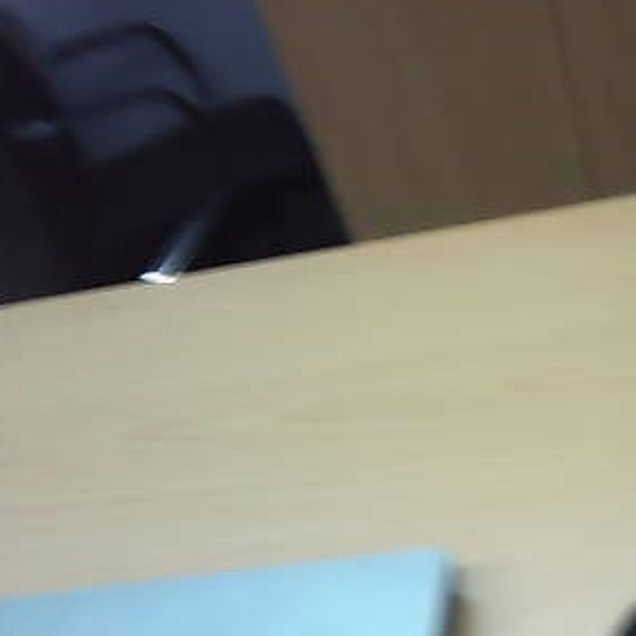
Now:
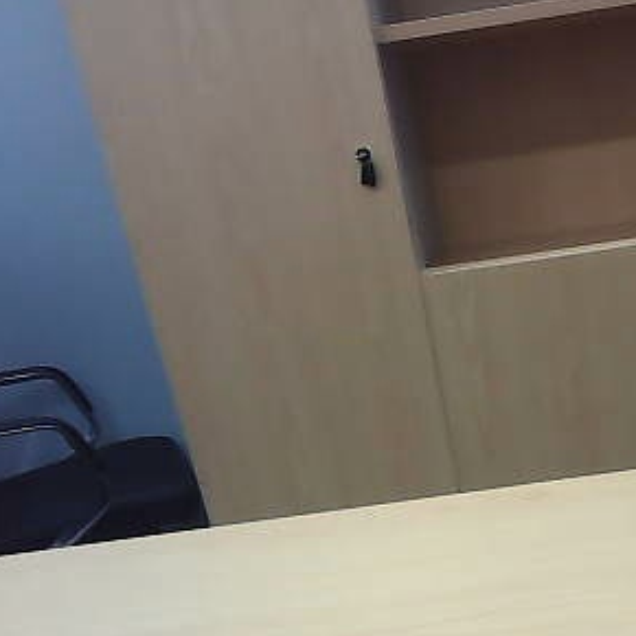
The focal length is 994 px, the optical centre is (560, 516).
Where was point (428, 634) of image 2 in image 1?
[599, 377]
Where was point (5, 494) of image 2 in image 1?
[127, 170]
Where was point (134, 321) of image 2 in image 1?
out of view
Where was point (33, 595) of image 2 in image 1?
[209, 325]
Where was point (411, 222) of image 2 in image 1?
out of view
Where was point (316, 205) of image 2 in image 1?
out of view
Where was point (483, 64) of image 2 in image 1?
out of view
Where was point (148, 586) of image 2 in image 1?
[315, 317]
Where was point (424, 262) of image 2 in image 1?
out of view
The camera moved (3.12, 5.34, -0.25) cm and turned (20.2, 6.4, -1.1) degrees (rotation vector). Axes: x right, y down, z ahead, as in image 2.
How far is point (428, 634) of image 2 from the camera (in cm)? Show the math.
Match in image 1: (599, 377)
Lens distortion: small
With the camera's turn undone = (599, 377) rotated by (-20.2, -6.4, 1.1) degrees = (486, 732)
Parallax in y = 732 - 634 = 98 px
Pixels from centre = 732 - 516 = 216 px
Depth = (focal length · move down - pixels from centre · move ahead) / parallax = (994 · 5.34 - 216 · (-0.25)) / 98 = (5307.96 - (-54)) / 98 = 5361.96 / 98 = 54.7 cm
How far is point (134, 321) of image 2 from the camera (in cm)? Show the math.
Match in image 1: out of view, so can't triangulate
Depth by eye ≈ 235.7 cm
